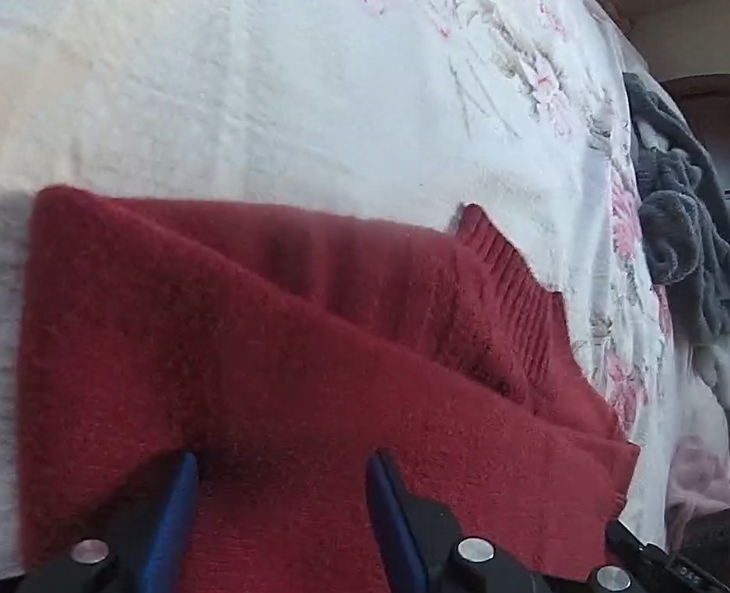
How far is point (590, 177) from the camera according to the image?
1.554 ft

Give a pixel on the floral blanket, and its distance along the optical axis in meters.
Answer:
(48, 42), 0.098 meters

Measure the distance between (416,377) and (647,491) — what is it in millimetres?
466

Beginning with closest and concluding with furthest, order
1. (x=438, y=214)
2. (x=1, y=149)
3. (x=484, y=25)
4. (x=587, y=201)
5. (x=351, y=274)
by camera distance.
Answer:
(x=1, y=149) < (x=351, y=274) < (x=438, y=214) < (x=484, y=25) < (x=587, y=201)

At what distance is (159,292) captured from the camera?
106mm

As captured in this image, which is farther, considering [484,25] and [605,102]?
[605,102]

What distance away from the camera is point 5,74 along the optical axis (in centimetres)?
8.7

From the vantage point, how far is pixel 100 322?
0.318ft

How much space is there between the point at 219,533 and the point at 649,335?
560mm

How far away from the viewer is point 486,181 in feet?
0.93

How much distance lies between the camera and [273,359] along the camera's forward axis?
0.12m

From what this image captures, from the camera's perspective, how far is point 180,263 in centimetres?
11.0

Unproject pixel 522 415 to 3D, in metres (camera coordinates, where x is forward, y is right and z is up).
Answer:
(0.221, 0.079, -0.056)

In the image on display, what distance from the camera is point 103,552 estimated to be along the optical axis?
6.3 centimetres

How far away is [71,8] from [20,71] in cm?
3.2

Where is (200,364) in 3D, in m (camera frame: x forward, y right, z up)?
(0.111, -0.040, -0.017)

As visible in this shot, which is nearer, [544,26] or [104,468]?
[104,468]

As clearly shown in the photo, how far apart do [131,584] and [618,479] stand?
1.304 ft
